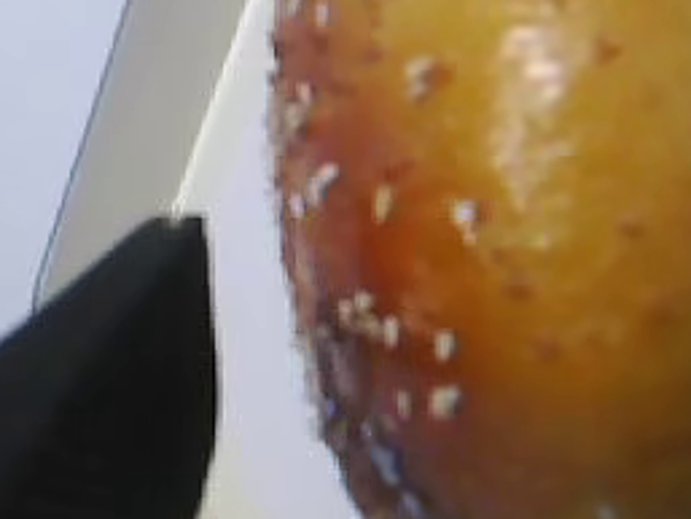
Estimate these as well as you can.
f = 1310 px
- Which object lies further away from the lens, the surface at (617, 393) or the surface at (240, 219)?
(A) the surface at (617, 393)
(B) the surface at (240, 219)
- B
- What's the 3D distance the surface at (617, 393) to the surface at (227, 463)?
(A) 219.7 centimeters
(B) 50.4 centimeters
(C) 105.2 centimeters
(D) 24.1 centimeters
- D
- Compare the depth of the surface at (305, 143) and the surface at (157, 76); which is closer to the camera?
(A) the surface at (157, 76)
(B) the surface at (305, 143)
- B
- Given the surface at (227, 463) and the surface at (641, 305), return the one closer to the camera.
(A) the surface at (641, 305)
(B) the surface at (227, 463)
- A
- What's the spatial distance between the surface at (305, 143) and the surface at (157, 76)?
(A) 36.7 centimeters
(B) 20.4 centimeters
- B
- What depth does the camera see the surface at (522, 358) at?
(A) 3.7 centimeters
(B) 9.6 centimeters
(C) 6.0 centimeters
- B
